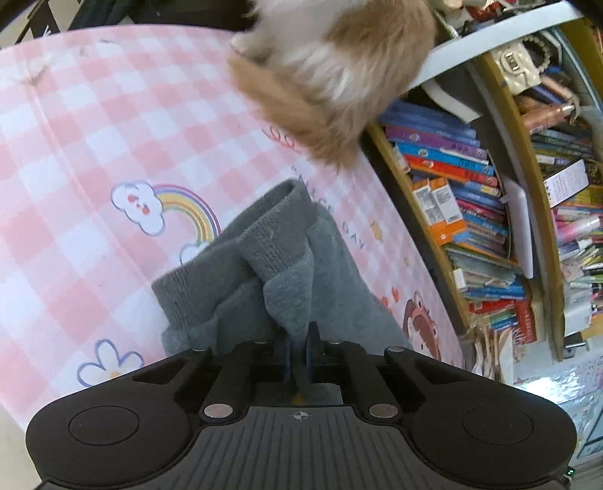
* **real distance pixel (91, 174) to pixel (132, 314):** 8.9 centimetres.
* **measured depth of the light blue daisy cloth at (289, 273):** Can't see any light blue daisy cloth.
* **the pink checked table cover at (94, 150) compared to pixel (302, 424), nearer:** Pixel (302, 424).
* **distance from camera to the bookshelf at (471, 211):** 57.0 centimetres.
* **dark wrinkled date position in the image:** Not visible.
